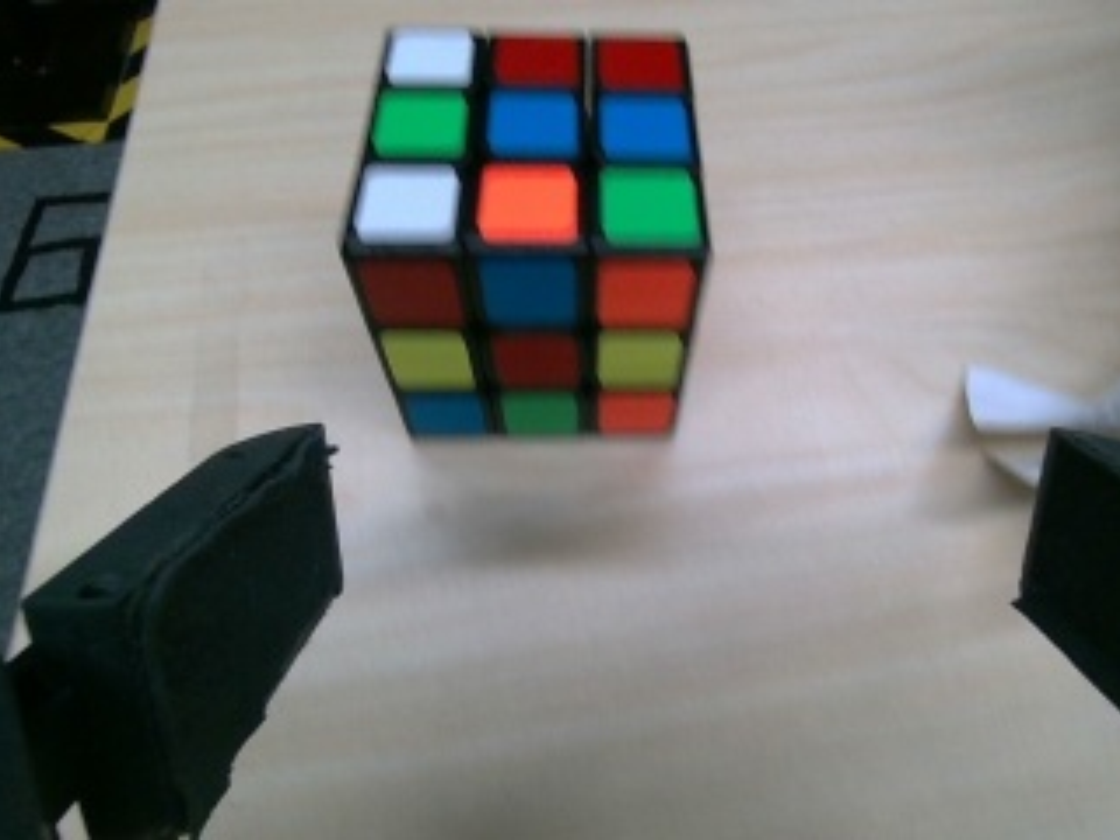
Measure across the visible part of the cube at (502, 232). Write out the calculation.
Real size ≈ 5.5 cm
Opposite edges: (341, 232), (708, 232)
Size in pixels = 708 − 341 = 367 px
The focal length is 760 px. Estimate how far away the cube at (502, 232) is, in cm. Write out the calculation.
Depth = focal length × real size / size in pixels = 760 × 5.5 / 367 = 11.4 cm
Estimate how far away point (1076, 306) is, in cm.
18.7
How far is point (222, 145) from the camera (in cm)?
20.8
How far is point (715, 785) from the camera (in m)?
0.128
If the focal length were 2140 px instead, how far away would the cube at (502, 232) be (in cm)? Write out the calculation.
Depth = focal length × real size / size in pixels = 2140 × 5.5 / 367 = 32.1 cm
